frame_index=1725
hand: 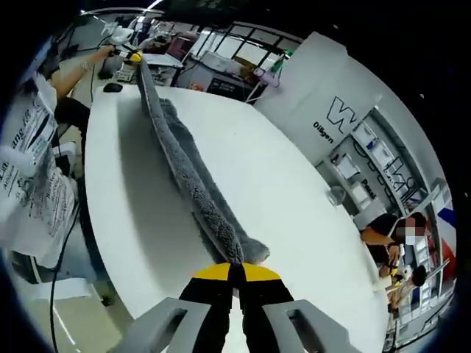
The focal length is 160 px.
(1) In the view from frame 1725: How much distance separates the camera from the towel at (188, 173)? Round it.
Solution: 15cm or so.
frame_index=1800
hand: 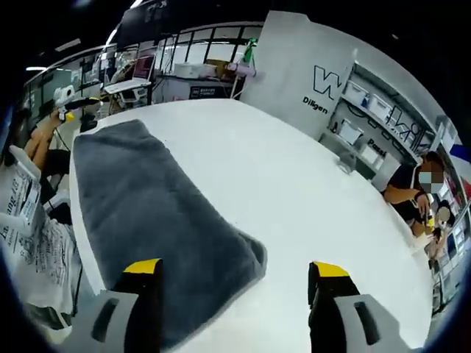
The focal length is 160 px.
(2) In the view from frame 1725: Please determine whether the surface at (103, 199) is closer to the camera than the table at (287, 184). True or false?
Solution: True
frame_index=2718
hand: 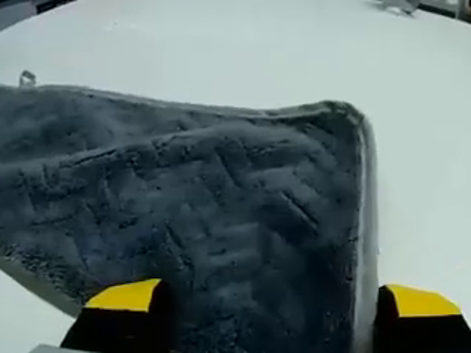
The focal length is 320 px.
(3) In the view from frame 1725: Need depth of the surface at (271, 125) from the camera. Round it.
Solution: Looks like 112cm.
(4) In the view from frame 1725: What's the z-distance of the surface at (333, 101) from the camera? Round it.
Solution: Somewhere near 191cm.
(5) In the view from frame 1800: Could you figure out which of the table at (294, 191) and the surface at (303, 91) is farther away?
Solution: The surface at (303, 91) is farther.
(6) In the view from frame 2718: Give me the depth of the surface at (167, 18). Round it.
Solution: That's 50cm.
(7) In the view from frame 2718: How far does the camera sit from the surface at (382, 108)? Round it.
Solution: Depth: 25cm.
